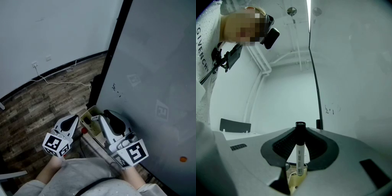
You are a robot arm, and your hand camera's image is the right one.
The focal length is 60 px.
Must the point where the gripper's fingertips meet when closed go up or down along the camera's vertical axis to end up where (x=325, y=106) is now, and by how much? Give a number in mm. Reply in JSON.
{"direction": "up", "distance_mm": 27}

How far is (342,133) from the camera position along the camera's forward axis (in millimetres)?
71

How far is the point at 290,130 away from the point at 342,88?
115 millimetres

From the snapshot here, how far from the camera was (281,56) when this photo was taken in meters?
1.806

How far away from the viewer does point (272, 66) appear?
2302mm

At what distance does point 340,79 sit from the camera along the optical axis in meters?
0.081

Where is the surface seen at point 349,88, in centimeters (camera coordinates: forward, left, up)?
(6.2, -7.9, 1.4)

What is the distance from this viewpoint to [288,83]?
6.327ft

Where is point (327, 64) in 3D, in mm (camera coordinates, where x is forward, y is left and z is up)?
(128, -88, 92)

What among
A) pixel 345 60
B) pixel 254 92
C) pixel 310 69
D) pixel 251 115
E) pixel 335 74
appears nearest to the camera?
pixel 345 60

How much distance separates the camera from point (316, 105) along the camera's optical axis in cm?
147.4

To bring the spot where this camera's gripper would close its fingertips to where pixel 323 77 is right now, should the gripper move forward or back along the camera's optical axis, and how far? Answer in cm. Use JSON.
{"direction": "forward", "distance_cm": 5.5}

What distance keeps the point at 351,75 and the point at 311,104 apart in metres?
1.524

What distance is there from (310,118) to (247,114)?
5.871ft

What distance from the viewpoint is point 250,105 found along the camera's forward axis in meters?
1.590

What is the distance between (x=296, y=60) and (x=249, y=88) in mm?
1910

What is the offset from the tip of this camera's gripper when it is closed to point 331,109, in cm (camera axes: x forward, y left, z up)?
(0.9, -8.3, 2.4)

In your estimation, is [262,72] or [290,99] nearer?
[290,99]

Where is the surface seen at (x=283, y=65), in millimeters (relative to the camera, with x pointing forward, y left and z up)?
(2362, 466, 1407)

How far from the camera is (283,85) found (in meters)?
1.938

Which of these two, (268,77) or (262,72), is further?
(268,77)

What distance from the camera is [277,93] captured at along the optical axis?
6.142ft

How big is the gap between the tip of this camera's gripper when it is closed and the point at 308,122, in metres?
1.425

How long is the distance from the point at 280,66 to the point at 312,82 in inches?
65.67

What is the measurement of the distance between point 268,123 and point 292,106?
0.846m

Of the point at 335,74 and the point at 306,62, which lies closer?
the point at 335,74

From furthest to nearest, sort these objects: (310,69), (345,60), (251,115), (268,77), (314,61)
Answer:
1. (268,77)
2. (310,69)
3. (251,115)
4. (314,61)
5. (345,60)
